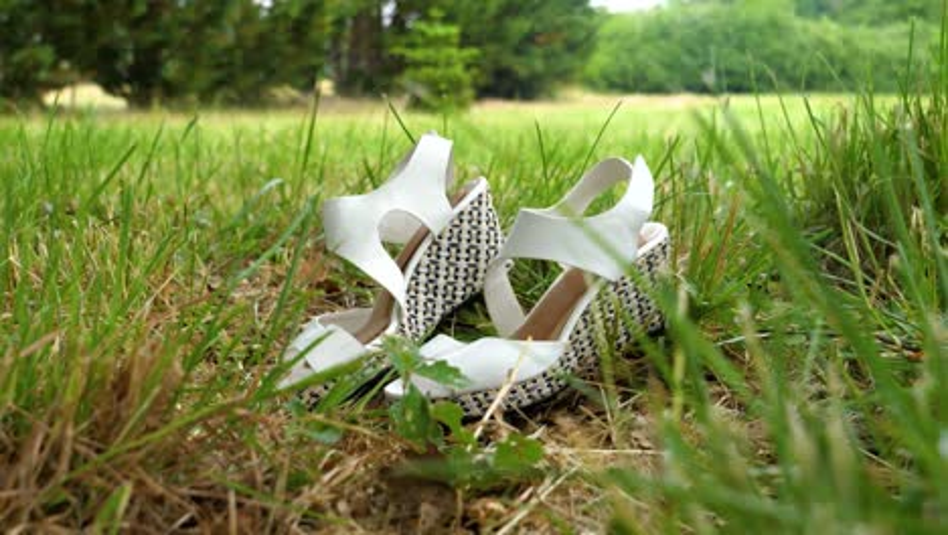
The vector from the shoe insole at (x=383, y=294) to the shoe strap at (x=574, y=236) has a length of 18.0 centimetres.
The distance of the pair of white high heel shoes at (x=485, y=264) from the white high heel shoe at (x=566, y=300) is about 8.5 centimetres.
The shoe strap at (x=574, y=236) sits 107.3 centimetres from the camera.
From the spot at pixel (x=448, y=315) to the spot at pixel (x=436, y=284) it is 4.3 centimetres.
